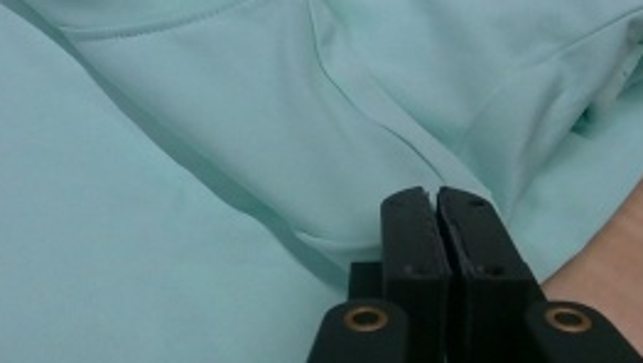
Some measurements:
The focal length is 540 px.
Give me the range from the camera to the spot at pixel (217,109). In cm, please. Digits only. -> 16.7
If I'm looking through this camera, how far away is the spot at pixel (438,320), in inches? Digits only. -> 2.9
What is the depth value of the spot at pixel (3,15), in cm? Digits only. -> 21.6
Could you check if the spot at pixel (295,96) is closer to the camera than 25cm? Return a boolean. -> True
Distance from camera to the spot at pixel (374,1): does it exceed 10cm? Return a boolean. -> True
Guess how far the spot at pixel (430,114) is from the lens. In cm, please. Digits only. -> 15.9
